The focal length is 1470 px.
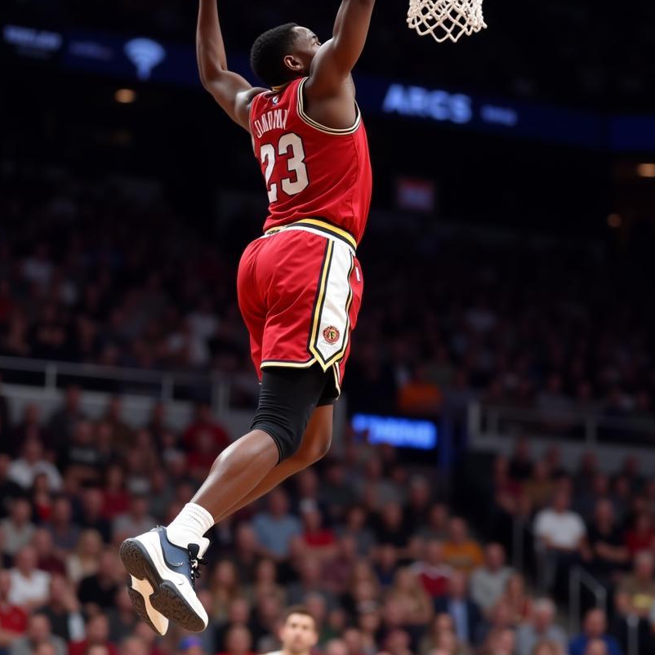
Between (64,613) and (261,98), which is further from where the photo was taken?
(64,613)

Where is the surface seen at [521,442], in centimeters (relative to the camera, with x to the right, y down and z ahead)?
(209, 123, 1584)

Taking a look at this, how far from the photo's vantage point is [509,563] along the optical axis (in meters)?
15.1

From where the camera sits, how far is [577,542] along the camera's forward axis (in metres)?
14.7

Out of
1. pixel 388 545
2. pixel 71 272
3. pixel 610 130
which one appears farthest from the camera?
pixel 610 130

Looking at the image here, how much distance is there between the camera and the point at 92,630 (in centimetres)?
1075

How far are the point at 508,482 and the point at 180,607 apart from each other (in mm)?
11297

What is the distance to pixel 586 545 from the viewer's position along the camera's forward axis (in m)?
14.6

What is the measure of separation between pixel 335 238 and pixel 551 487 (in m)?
10.8

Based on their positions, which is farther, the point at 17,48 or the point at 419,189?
the point at 419,189

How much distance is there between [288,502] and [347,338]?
886 centimetres

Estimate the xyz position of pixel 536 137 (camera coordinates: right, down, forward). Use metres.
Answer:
(2.81, -2.55, 19.73)

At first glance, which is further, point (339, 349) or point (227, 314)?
point (227, 314)

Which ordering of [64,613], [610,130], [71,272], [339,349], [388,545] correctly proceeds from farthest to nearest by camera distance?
[610,130] > [71,272] > [388,545] > [64,613] > [339,349]

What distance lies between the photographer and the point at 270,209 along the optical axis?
5419mm

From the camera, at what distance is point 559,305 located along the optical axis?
66.2 ft

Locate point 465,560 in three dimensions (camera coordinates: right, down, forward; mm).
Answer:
(1308, 2215, 14011)

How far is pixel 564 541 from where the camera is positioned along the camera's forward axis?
1473 cm

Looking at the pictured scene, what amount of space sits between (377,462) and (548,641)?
2956 mm

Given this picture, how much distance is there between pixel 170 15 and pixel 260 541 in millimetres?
7812

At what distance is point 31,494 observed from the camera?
489 inches

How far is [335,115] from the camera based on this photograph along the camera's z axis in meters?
5.05

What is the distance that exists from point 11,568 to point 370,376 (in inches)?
239
